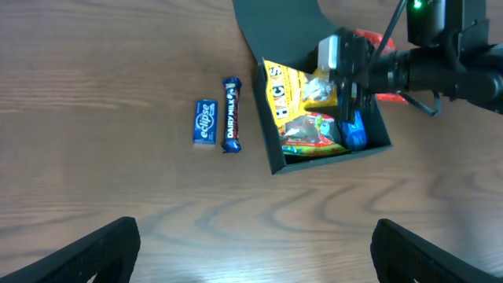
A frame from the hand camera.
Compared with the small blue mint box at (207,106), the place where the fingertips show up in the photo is lower.
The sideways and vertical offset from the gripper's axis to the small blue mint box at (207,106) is 8 centimetres left and 7 centimetres down.
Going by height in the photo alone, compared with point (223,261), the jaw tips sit higher.
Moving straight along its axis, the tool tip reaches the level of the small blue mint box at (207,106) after 37 centimetres.
